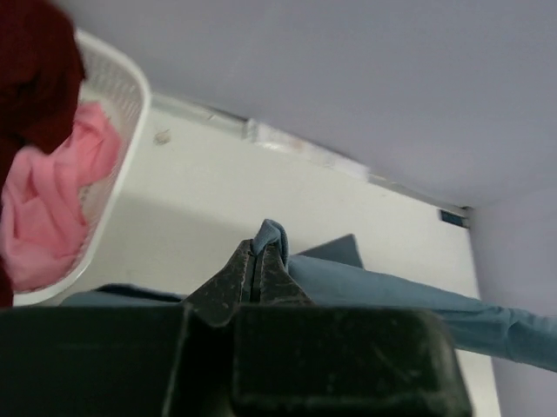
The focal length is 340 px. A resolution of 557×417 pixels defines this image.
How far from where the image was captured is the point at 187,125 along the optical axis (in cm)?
59.7

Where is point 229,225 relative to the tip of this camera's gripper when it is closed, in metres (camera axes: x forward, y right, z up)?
(0.428, -0.066, -0.006)

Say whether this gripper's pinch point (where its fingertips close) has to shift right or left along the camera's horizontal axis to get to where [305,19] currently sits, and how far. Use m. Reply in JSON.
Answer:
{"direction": "right", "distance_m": 0.052}

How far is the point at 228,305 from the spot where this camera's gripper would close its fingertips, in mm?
69

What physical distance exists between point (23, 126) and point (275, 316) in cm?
49.5

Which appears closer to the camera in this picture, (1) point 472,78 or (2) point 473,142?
(1) point 472,78

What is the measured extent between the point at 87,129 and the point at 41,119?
60 mm

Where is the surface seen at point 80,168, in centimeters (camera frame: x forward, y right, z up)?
(45.2, -25.5, 5.7)

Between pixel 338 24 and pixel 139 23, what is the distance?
0.920 ft

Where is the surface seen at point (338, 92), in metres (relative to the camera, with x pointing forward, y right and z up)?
(0.595, 0.116, 0.209)

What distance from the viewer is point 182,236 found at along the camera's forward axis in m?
0.530

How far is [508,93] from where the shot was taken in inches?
22.44

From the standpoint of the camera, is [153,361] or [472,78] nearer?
[153,361]

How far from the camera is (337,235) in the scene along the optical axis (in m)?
0.691

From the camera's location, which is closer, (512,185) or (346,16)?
(346,16)

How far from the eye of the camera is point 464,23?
45.6 centimetres

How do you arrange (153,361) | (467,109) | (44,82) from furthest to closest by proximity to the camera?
(467,109) → (44,82) → (153,361)

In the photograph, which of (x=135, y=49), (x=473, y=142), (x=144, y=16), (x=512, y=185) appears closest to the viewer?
(x=144, y=16)

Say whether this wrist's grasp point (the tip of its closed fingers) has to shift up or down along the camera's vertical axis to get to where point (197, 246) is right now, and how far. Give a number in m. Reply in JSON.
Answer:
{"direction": "down", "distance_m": 0.038}

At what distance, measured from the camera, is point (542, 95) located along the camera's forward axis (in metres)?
0.569

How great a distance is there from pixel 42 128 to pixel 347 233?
0.549m

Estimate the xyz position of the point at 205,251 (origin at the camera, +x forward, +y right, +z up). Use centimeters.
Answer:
(54.2, -10.5, -6.3)

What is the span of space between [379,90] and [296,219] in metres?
0.270

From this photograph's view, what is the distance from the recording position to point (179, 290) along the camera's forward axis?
1.653 feet

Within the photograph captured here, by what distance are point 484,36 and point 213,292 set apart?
562 mm

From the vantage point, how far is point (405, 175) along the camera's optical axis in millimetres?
848

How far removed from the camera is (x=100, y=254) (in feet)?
1.528
